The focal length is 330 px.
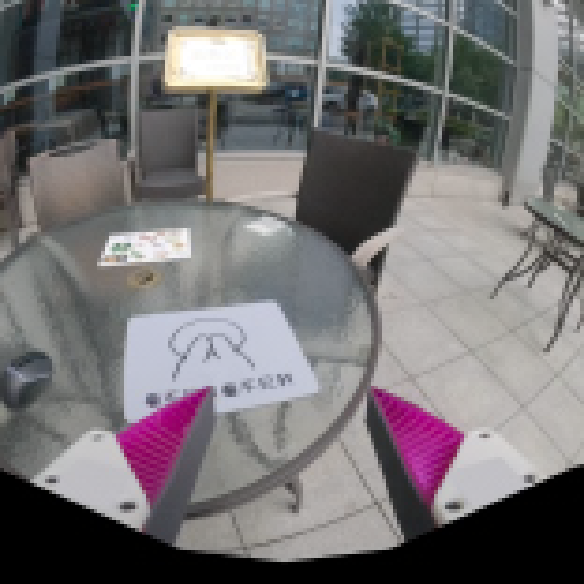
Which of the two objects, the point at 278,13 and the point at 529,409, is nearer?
the point at 529,409

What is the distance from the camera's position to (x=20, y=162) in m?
2.287

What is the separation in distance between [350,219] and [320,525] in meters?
1.245

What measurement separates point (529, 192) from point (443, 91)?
2.627 m

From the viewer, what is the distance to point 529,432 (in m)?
1.148

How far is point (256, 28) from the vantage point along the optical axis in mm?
2292

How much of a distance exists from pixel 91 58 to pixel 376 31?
2970mm

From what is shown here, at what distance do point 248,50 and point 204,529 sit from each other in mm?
1861

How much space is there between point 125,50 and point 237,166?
5.521 feet

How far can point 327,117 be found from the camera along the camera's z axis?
10.224 ft

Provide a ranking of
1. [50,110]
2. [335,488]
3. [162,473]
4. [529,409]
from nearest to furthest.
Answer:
[162,473]
[335,488]
[529,409]
[50,110]

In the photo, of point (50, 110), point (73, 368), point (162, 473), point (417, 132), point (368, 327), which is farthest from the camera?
point (417, 132)

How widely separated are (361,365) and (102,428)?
385 millimetres

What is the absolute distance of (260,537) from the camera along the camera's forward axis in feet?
2.760

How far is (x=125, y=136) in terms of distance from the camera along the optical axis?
2601mm

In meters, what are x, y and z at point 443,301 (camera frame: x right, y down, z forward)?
(1.011, 0.077, 2.027)

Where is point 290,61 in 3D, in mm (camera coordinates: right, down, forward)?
(-7, -2198, 2583)

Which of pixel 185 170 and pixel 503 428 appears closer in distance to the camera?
pixel 503 428

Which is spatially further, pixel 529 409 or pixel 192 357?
pixel 529 409

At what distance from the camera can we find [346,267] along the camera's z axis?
0.722 m

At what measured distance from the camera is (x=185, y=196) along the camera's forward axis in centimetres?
222.1

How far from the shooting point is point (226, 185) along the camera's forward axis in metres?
3.059

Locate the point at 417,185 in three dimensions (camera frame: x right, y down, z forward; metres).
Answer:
(1.591, -1.316, 3.761)
